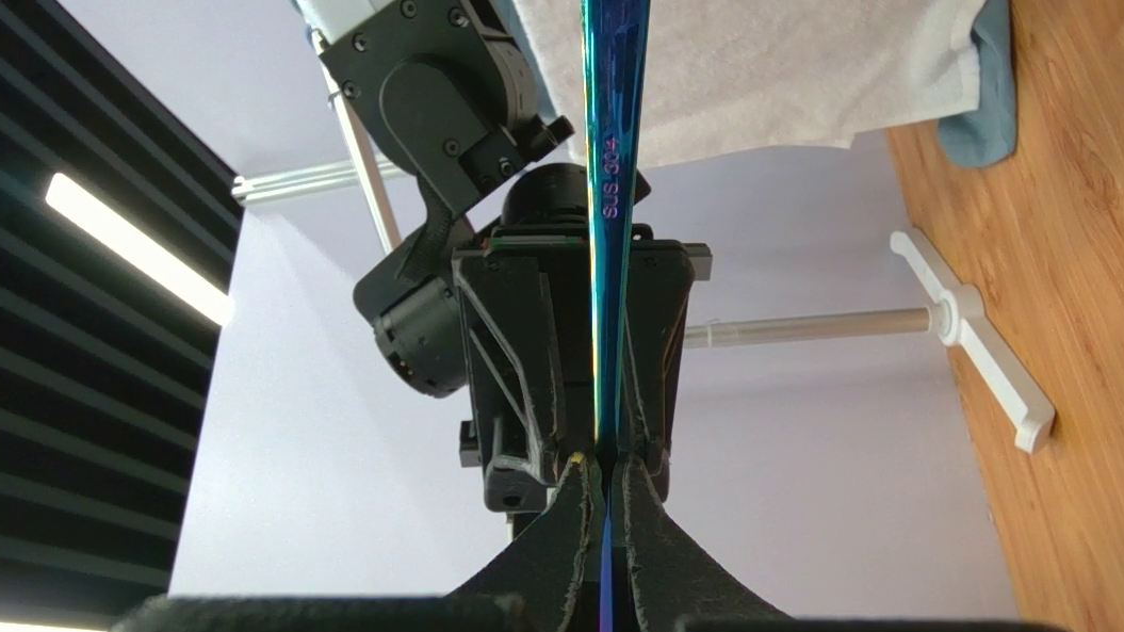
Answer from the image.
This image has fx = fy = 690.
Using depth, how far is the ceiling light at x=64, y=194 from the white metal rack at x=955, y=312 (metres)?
About 3.187m.
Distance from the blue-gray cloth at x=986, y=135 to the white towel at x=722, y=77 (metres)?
About 0.227m.
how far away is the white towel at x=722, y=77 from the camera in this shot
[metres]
About 0.597m.
